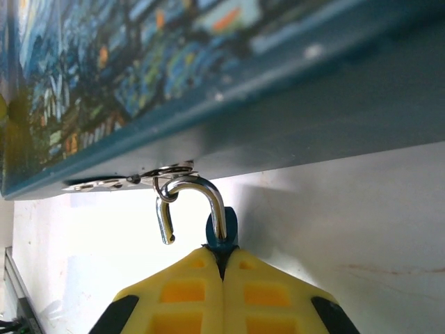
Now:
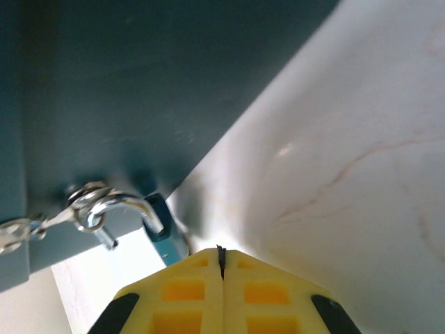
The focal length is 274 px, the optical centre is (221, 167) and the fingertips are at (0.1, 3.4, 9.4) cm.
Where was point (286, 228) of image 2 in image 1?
[348, 278]
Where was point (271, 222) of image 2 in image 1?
[334, 265]
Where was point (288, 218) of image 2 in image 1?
[357, 272]
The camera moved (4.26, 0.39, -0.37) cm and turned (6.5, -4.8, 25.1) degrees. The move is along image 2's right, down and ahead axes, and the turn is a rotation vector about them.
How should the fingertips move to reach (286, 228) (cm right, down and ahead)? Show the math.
Same point in image 1: (348, 278)
Lens distortion: small
With the camera's turn undone = (348, 278) rotated by (-6.5, 4.8, -25.1) degrees = (429, 244)
Disparity in x = 429 - 286 = 143 px
Pixels from centre = 429 - 221 = 208 px
Depth = (focal length * move right - pixels from centre * move ahead) / disparity = (274 * 4.26 - 208 * (-0.37)) / 143 = (1167.24 - (-76.96)) / 143 = 1244.2 / 143 = 8.7 cm
Right of the camera = (x - centre x) * depth / focal length = (286 - 221) * 8.7 / 274 = 2.1 cm
Down from the camera = (y - centre y) * depth / focal length = (228 - 167) * 8.7 / 274 = 1.9 cm
From the fingertips = (right, down, depth) - fingertips = (2.1, 1.9, 8.7) - (0.1, 3.4, 9.4) = (2.0, -1.5, -0.7) cm
Between the fingers? maybe
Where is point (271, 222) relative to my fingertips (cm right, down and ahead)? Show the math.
Same point in image 1: (334, 265)
Lens distortion: small
With the camera's turn undone = (334, 265) rotated by (-6.5, 4.8, -25.1) degrees = (407, 237)
Disparity in x = 407 - 271 = 136 px
Pixels from centre = 407 - 221 = 186 px
Depth = (focal length * move right - pixels from centre * move ahead) / disparity = (274 * 4.26 - 186 * (-0.37)) / 136 = (1167.24 - (-68.82)) / 136 = 1236.06 / 136 = 9.1 cm
Right of the camera = (x - centre x) * depth / focal length = (271 - 221) * 9.1 / 274 = 1.7 cm
Down from the camera = (y - centre y) * depth / focal length = (222 - 167) * 9.1 / 274 = 1.8 cm
From the fingertips = (right, down, depth) - fingertips = (1.7, 1.8, 9.1) - (0.1, 3.4, 9.4) = (1.6, -1.6, -0.3) cm
Between the fingers? maybe
